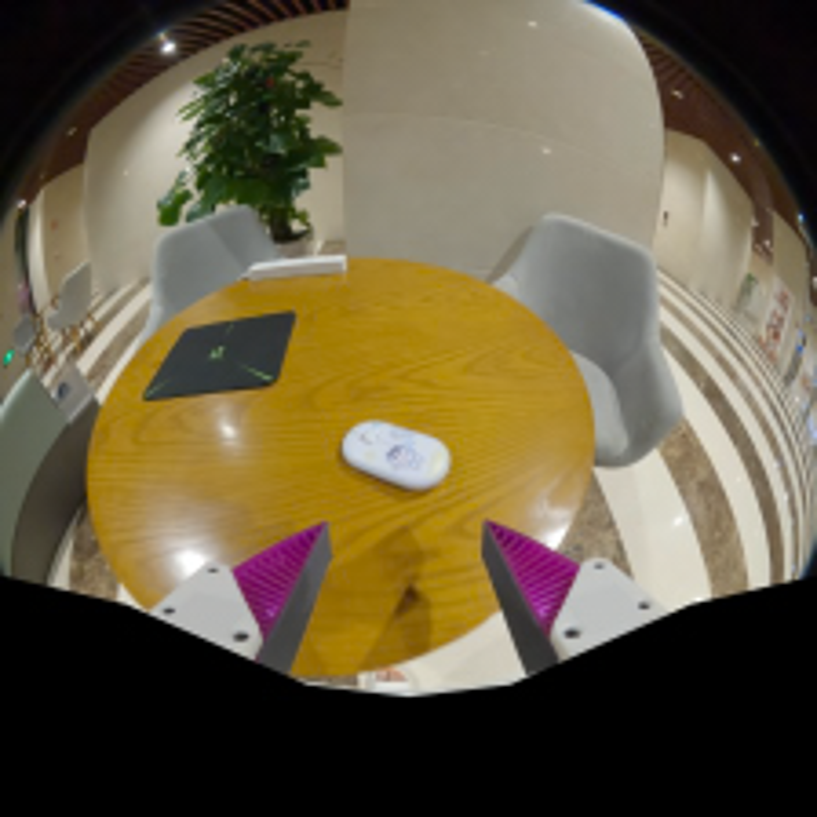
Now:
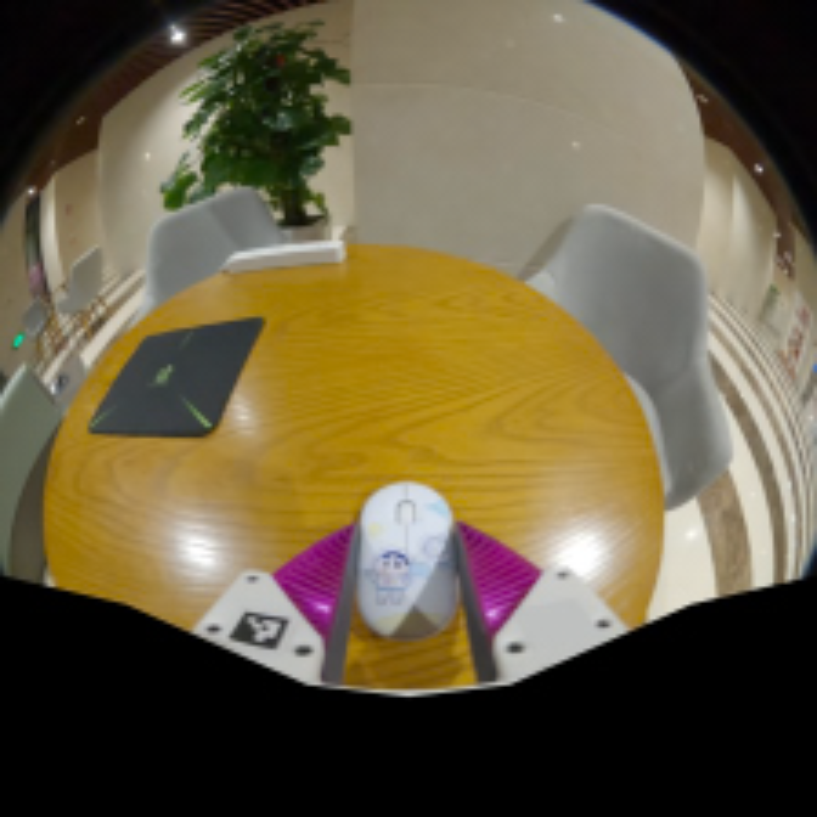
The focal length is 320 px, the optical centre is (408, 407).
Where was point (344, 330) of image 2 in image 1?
[359, 318]
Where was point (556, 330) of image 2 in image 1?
[510, 313]
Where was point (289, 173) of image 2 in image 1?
[282, 193]
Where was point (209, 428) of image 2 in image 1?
[271, 380]
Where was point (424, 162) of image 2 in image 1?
[404, 185]
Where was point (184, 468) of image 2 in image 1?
[253, 406]
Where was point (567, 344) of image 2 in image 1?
[517, 322]
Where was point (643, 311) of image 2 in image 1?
[597, 303]
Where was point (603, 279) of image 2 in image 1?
[560, 277]
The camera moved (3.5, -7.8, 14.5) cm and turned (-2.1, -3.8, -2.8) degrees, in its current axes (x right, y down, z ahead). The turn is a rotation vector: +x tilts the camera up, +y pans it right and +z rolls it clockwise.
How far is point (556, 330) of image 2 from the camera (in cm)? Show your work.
In image 1: (510, 313)
Lens distortion: too large to triangulate
Estimated depth ≈ 37.8 cm
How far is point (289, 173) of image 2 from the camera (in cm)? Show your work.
In image 1: (282, 193)
Lens distortion: too large to triangulate
Estimated depth ≈ 101.2 cm
